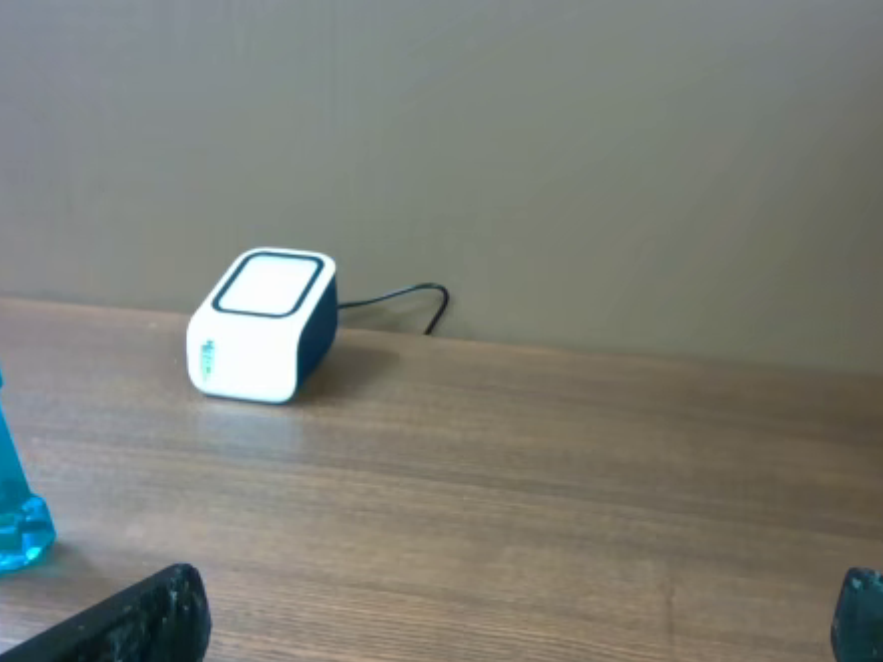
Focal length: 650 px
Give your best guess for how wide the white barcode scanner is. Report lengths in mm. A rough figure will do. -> 111
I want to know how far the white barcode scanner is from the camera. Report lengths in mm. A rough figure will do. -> 494
